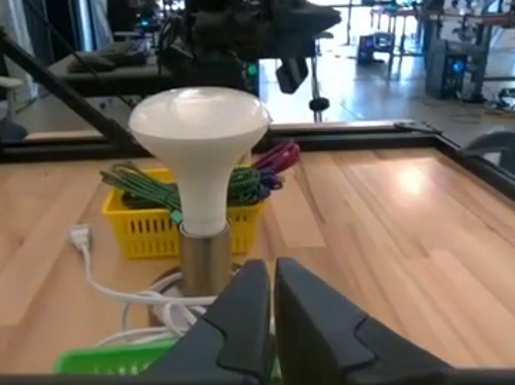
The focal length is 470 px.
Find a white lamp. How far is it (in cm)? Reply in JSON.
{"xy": [197, 126], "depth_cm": 28.2}
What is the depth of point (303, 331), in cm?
7.7
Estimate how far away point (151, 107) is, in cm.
30.3
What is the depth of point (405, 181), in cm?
62.9
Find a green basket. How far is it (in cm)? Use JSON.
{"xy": [127, 360], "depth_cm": 25.6}
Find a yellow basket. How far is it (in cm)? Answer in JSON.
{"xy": [143, 226], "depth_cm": 43.1}
